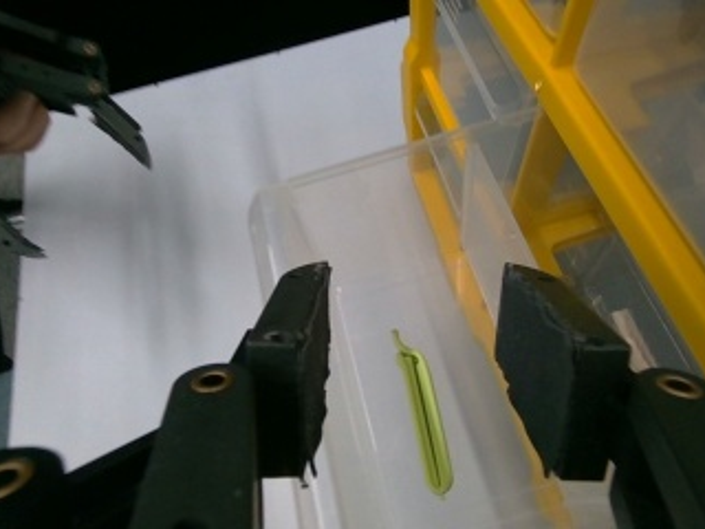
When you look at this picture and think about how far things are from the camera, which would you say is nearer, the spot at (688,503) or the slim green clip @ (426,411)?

the spot at (688,503)

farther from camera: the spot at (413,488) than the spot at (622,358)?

yes

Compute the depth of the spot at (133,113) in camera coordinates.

0.46 meters

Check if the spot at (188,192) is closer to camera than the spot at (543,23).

no

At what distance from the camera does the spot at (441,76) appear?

0.27 meters

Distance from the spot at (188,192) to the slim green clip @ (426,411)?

0.31 meters

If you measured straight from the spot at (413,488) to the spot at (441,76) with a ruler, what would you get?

0.25 meters

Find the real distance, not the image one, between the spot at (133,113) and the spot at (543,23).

0.42 meters

